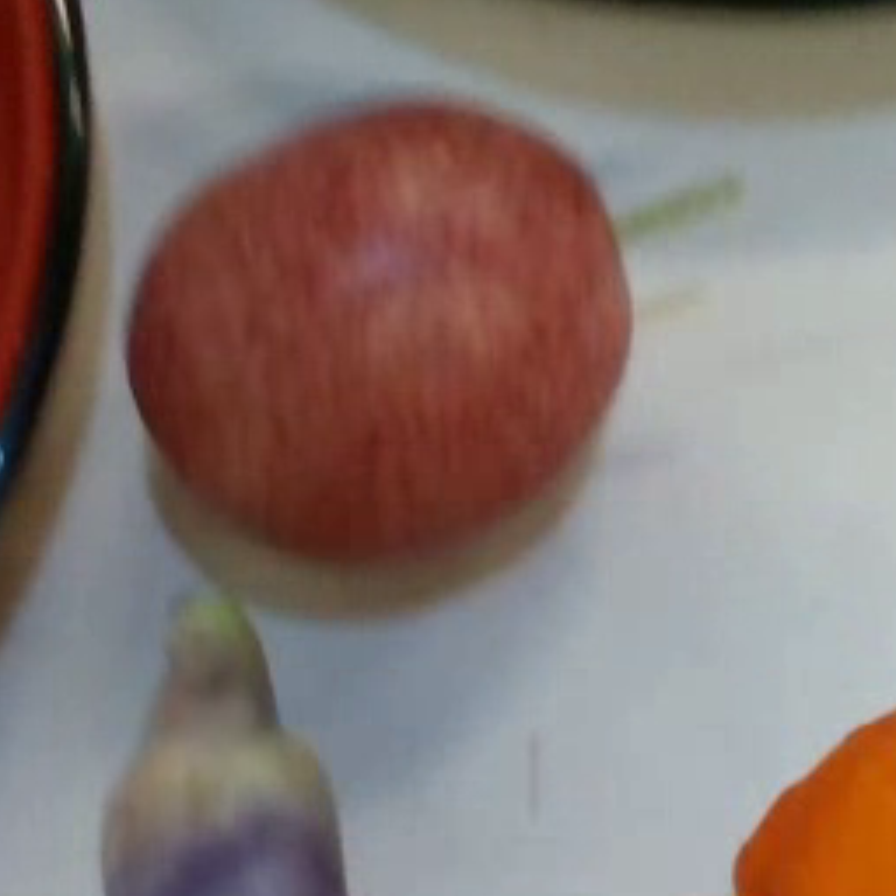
camera range to the reddish fruit near (376, 351):
26.0 centimeters
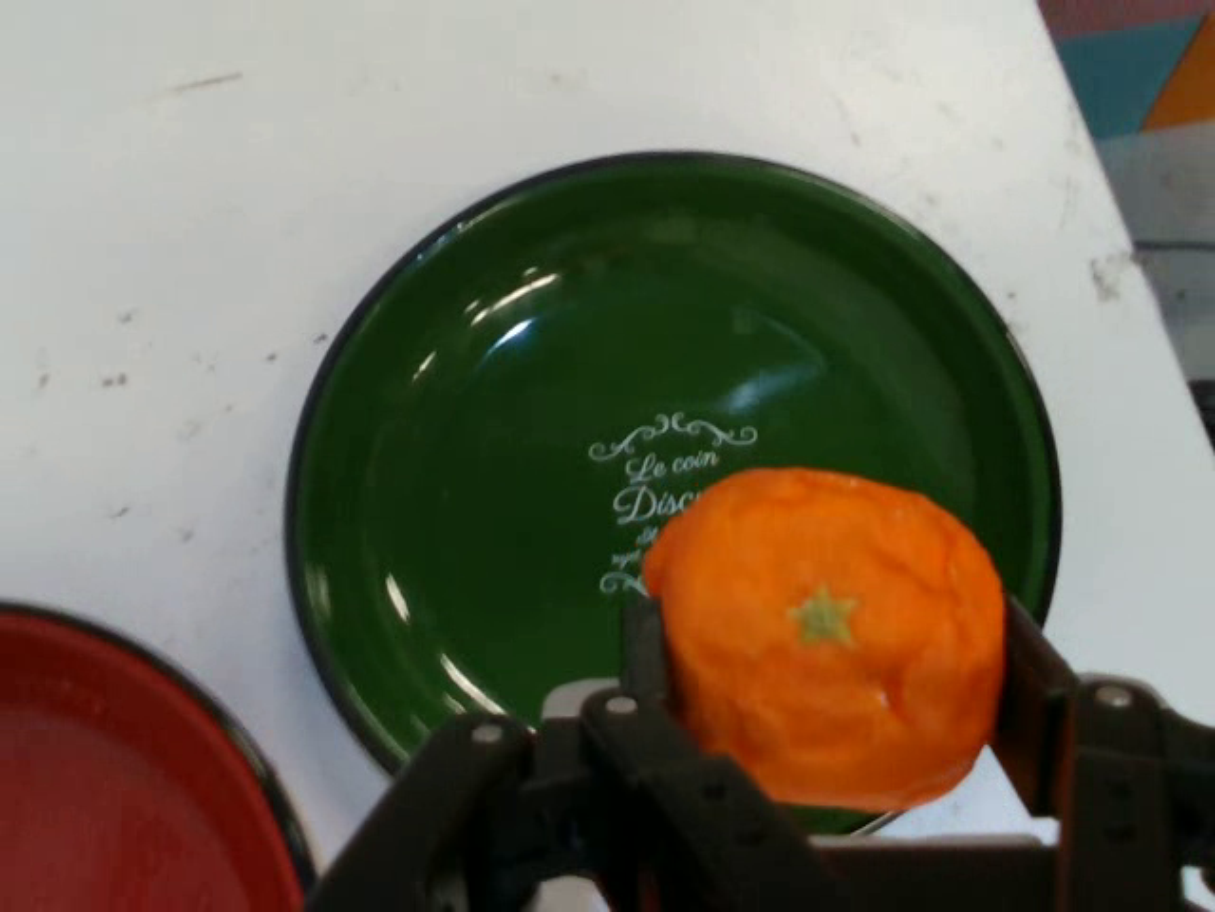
camera range to the red plate near (141, 802):
33.5 centimeters
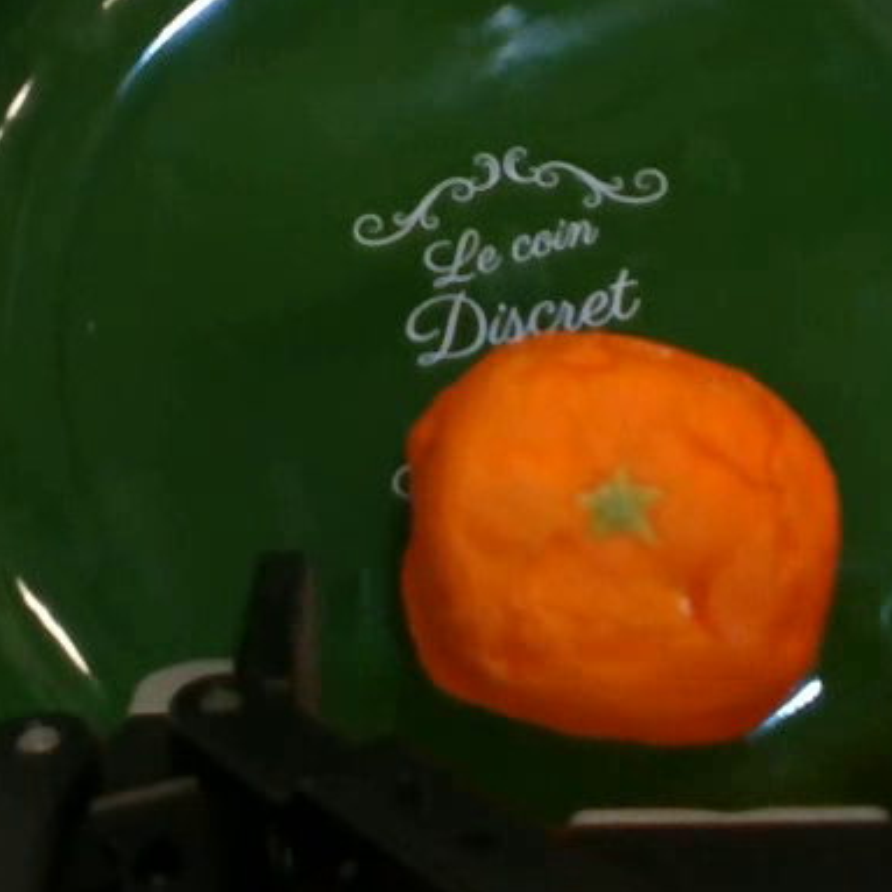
camera range to the green plate near (257, 101):
24.8 centimeters
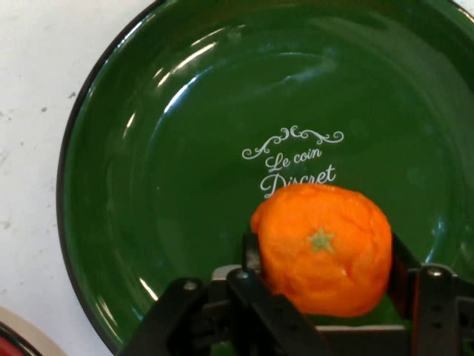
camera range to the green plate near (219, 103):
24.3 centimeters
